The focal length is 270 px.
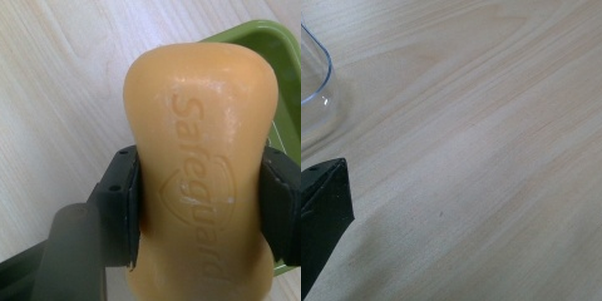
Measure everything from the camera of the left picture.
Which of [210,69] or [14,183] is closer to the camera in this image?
[210,69]

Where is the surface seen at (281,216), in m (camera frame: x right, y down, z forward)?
(0.036, 0.018, 0.072)

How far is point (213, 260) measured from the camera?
81 mm

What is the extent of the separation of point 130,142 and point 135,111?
0.098 meters

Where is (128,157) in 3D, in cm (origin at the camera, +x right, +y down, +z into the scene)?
(-0.7, 0.2, 9.1)

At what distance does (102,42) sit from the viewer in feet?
0.586

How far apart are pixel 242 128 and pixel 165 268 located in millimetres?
50

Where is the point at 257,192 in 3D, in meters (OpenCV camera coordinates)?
(0.034, 0.013, 0.083)

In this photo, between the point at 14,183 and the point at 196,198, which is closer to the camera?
the point at 196,198

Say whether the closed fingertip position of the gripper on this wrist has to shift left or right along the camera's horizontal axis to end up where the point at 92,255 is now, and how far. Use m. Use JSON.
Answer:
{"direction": "left", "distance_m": 0.030}

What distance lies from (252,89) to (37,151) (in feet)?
0.493

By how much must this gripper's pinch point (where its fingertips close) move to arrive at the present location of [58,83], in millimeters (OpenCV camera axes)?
(-77, -50, 70)

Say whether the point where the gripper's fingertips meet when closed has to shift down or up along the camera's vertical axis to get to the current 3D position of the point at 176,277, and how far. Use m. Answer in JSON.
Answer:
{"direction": "down", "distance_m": 0.034}

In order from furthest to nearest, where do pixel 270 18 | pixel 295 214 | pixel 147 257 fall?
pixel 270 18 > pixel 147 257 > pixel 295 214

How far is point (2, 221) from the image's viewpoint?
18.5cm

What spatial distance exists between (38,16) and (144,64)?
0.140 metres

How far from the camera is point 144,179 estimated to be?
3.37 inches

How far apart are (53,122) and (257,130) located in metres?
0.141

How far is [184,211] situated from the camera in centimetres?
8.0

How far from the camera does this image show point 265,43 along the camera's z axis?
143 millimetres

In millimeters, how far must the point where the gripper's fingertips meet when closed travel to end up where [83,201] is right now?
96

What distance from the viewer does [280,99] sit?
0.506 ft

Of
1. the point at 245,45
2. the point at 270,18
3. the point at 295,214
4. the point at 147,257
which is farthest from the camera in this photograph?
the point at 270,18

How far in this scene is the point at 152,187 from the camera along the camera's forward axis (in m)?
0.084

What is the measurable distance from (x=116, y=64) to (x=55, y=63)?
3.9 cm

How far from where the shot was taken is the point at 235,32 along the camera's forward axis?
5.45 inches

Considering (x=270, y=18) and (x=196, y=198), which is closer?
(x=196, y=198)
